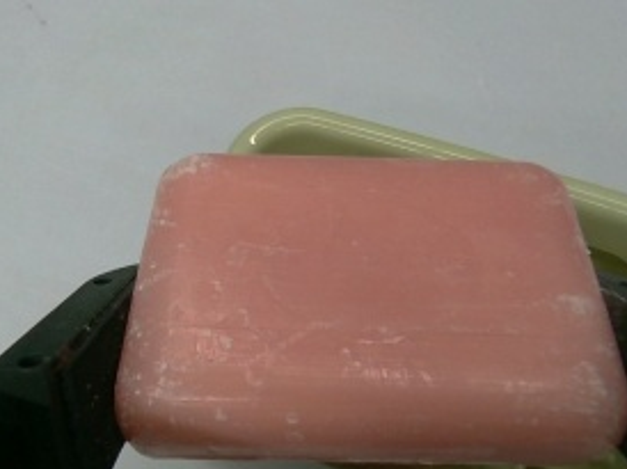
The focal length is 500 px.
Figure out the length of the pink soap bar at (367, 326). 0.069 m
